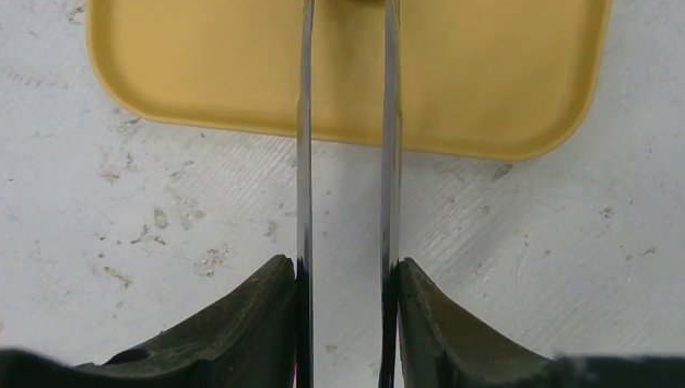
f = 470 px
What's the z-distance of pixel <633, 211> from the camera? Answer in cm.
It's roughly 21.8 cm from the lens.

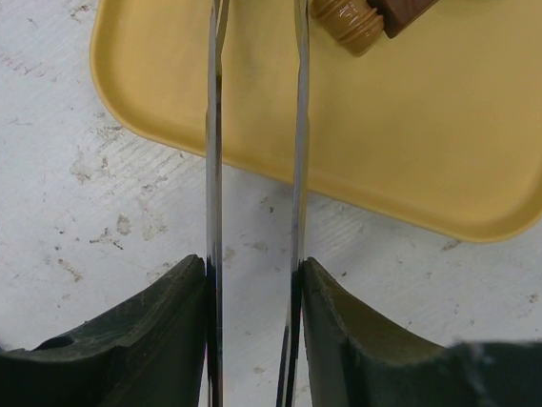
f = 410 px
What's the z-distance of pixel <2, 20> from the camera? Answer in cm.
It's roughly 18.9 cm from the lens.

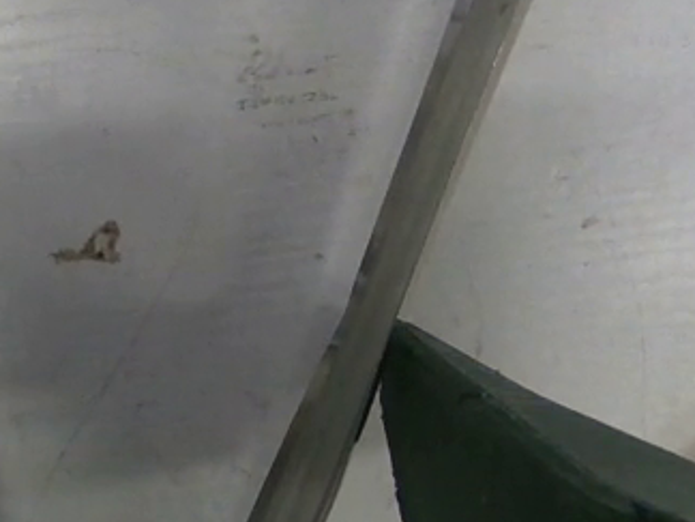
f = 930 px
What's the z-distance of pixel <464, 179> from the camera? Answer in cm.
It's roughly 15.6 cm from the lens.

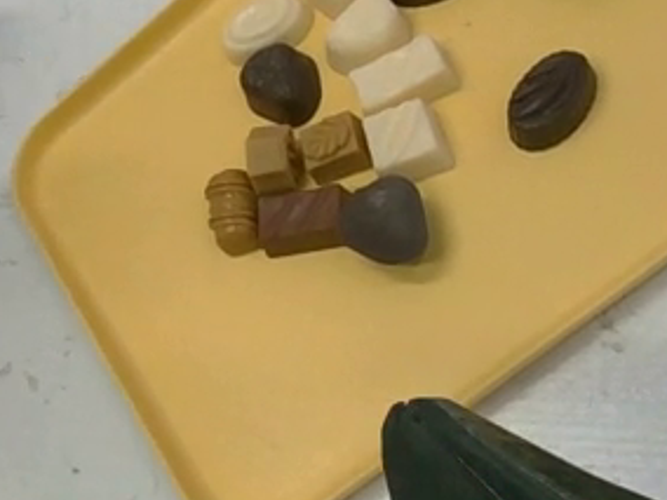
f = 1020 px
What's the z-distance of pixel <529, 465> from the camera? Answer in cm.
It's roughly 11.5 cm from the lens.

